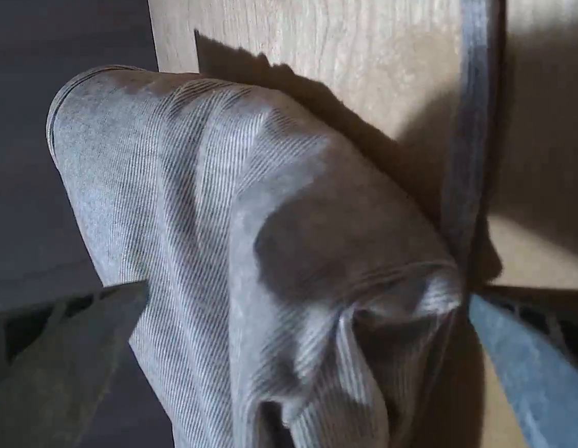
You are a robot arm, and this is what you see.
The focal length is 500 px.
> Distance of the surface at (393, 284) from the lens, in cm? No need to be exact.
Maybe 11 cm.
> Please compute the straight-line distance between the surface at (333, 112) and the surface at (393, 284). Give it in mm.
About 75 mm.
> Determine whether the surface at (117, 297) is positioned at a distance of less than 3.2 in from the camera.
no
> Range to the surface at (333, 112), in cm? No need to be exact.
16 cm.
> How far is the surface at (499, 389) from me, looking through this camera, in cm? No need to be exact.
Estimated at 13 cm.
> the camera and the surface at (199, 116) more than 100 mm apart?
yes
